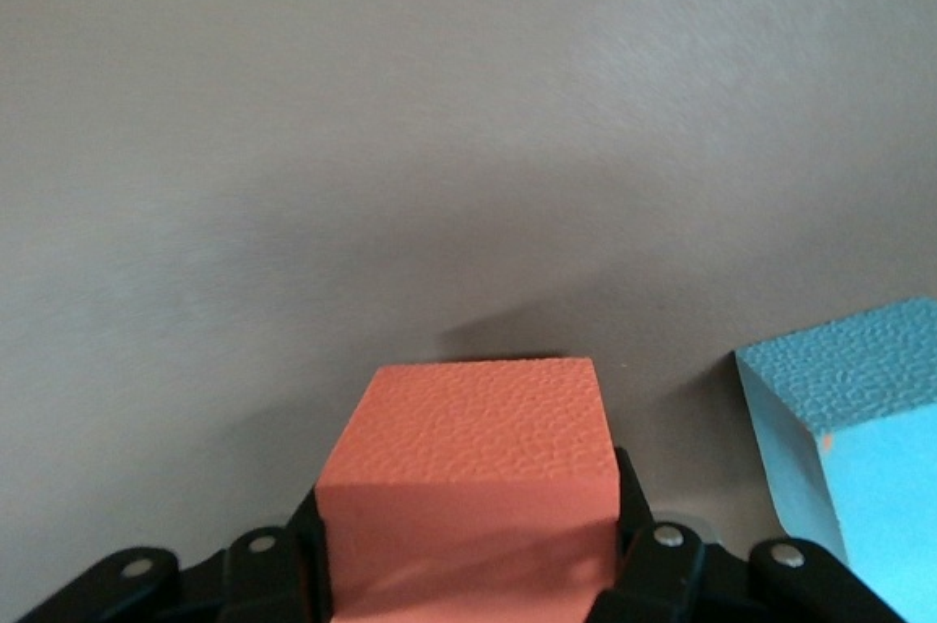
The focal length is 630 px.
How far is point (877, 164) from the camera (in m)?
0.183
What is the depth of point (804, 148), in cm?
18.2
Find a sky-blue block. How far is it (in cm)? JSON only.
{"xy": [897, 411], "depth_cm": 13.8}
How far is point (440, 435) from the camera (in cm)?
14.2
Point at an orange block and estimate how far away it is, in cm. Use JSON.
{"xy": [471, 494], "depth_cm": 12.4}
